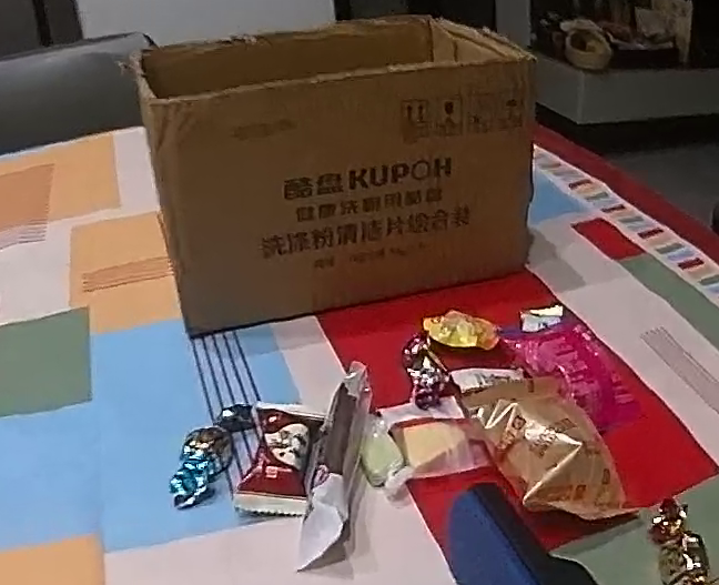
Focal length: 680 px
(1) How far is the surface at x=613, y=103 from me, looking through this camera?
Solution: about 2376 millimeters
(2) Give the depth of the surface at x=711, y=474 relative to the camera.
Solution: about 306 millimeters
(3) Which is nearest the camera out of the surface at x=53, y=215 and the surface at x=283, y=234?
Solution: the surface at x=283, y=234
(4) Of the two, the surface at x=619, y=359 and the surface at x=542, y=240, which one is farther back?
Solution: the surface at x=542, y=240
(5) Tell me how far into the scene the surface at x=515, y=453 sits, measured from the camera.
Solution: about 288 millimeters
